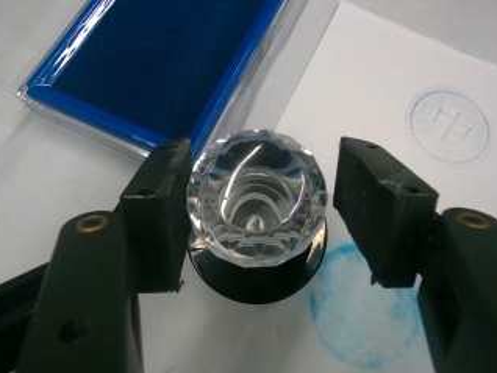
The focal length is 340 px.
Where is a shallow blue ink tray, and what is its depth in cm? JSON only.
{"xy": [139, 74], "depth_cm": 15.2}
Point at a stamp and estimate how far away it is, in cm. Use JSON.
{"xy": [447, 119], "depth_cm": 16.6}
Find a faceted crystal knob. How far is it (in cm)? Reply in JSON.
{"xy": [246, 167], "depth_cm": 10.0}
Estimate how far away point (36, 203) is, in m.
0.148
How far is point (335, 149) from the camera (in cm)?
15.9
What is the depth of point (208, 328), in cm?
13.5
